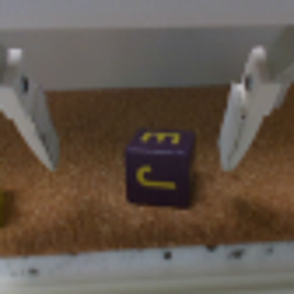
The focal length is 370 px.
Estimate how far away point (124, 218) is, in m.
0.199
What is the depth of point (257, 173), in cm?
24.3
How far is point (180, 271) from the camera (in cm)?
18.3
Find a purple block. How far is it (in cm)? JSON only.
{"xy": [159, 162], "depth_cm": 19.7}
